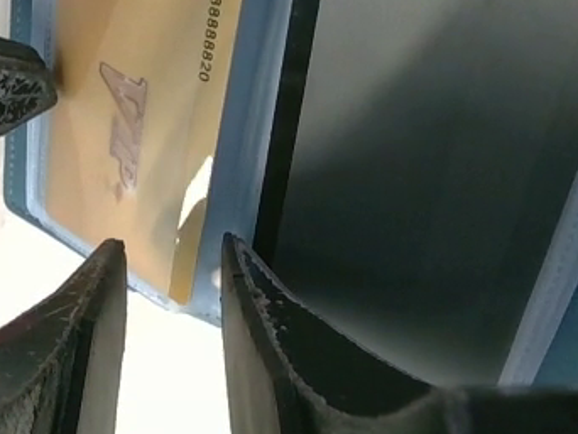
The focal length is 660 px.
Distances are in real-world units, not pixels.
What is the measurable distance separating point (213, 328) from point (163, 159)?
0.161 ft

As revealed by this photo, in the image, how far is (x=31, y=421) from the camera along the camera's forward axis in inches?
2.04

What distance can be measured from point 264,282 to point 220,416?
0.266 ft

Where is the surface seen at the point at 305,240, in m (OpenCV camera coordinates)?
(0.003, 0.005, 0.145)

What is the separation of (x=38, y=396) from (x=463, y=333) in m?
0.09

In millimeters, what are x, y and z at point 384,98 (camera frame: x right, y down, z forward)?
(18, -23, 128)

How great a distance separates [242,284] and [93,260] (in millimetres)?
31

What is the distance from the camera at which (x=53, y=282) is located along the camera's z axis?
0.668 feet

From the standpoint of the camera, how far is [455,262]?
0.429 ft

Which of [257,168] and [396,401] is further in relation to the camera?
[257,168]

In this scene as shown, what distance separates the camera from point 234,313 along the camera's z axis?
0.382 feet

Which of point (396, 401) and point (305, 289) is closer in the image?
point (396, 401)

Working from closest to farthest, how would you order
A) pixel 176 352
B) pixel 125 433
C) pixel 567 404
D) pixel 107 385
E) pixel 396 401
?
pixel 567 404 < pixel 396 401 < pixel 107 385 < pixel 176 352 < pixel 125 433

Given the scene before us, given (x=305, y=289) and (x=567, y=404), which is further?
(x=305, y=289)

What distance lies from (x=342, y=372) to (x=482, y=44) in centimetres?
6.6

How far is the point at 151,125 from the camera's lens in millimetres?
147

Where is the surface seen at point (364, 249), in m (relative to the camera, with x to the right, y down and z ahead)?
(0.015, 0.006, 0.139)

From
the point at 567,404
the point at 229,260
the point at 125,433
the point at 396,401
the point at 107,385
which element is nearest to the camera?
the point at 567,404

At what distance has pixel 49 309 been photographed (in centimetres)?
9.7

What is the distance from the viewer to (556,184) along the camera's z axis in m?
0.12

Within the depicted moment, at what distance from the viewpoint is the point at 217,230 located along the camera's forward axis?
0.496 ft

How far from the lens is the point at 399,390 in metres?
0.07

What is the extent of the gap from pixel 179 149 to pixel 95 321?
58 mm
